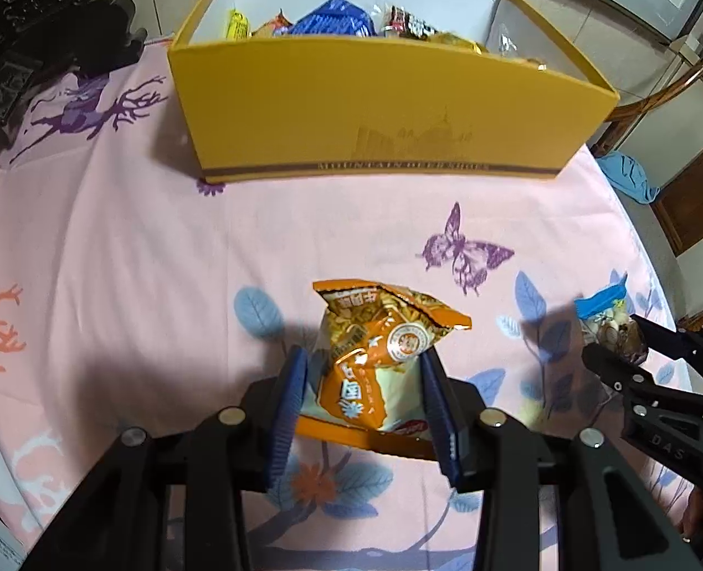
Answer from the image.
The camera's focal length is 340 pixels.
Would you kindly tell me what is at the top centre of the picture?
It is an open yellow box with colourful wrapped packets inside.
Which object, the point at (338, 82) or the orange packet @ (381, 351), has more distance to the camera?
The point at (338, 82), by depth.
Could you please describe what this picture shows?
A robotic gripper's jaws are on either side of an orange snack packet on a patterned pink tablecloth, with an open container of packets behind it and another gripper at the right holding a small packet.
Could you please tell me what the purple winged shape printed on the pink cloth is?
A butterfly
Camera distance of the yellow box @ (383, 108), in cm?
Around 19.0 cm.
How far does the point at (432, 536) lie from the point of view of this shot, in cm?
Estimated at 16.1 cm.
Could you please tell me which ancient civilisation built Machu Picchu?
Machu Picchu was built by the Inca civilisation.
Which is nearer in depth, the point at (456, 406) or the point at (81, 234)?
Closer: the point at (456, 406)
